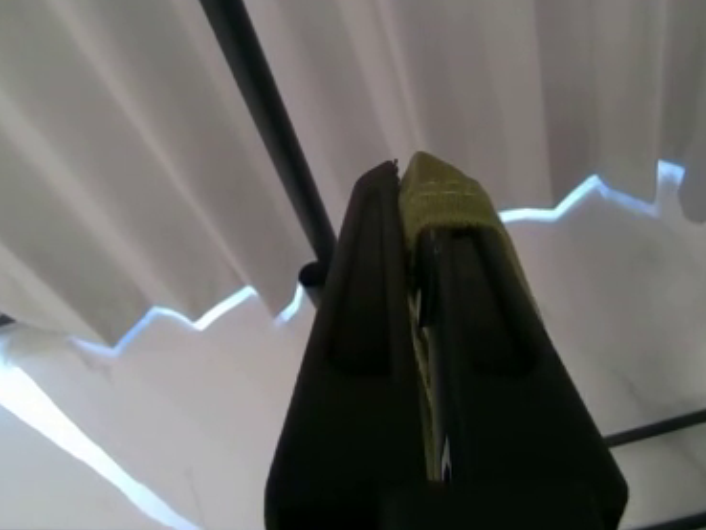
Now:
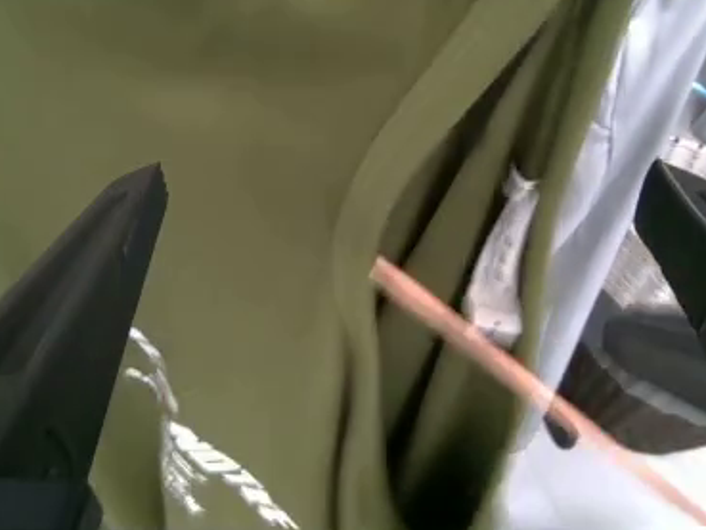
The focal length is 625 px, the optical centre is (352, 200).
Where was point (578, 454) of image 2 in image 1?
out of view
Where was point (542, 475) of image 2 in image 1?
out of view
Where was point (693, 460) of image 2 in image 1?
out of view
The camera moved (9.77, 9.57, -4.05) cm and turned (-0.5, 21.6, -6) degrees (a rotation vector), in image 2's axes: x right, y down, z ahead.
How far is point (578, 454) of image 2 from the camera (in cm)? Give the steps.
In image 1: out of view, so can't triangulate
Depth by eye ≈ 111.0 cm
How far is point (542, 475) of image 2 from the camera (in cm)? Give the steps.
In image 1: out of view, so can't triangulate
Depth by eye ≈ 108.2 cm
